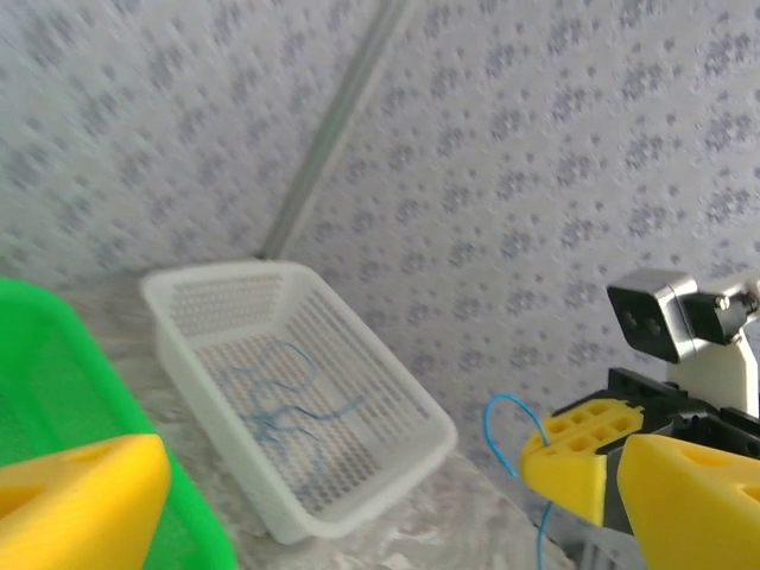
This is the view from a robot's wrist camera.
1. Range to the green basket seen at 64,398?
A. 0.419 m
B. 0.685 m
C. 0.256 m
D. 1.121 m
A. 0.419 m
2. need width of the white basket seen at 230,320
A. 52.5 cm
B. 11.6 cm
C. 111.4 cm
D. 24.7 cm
D. 24.7 cm
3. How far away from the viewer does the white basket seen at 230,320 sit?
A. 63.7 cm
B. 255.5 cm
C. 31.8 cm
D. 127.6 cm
A. 63.7 cm
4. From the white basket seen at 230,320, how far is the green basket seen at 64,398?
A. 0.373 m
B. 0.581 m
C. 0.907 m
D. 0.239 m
D. 0.239 m
